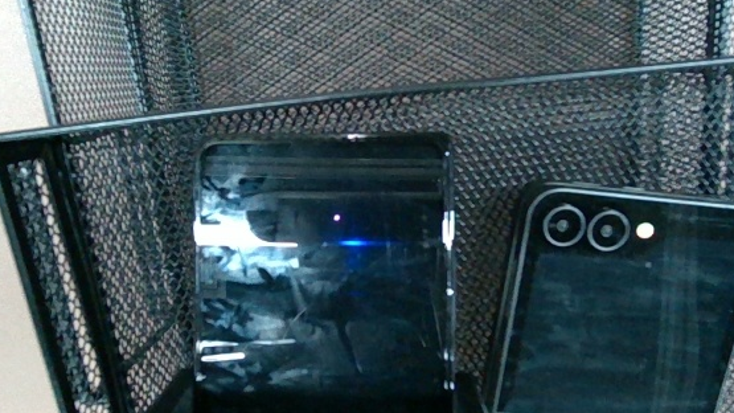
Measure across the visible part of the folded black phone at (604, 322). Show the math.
Actual size: about 7.1 cm
Edges: (503, 302), (731, 348)
Size in pixels = sqrt((731 - 503)^2 + (348 - 302)^2) = 233 px
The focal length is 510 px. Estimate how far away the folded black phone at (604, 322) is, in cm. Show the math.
Depth = focal length * actual size / size in pixels = 510 * 7.1 / 233 = 15.5 cm
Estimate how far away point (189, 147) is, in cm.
21.0
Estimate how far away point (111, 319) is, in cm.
17.1
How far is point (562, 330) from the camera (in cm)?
15.3
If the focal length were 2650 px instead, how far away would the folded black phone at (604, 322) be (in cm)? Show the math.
Depth = focal length * actual size / size in pixels = 2650 * 7.1 / 233 = 80.8 cm
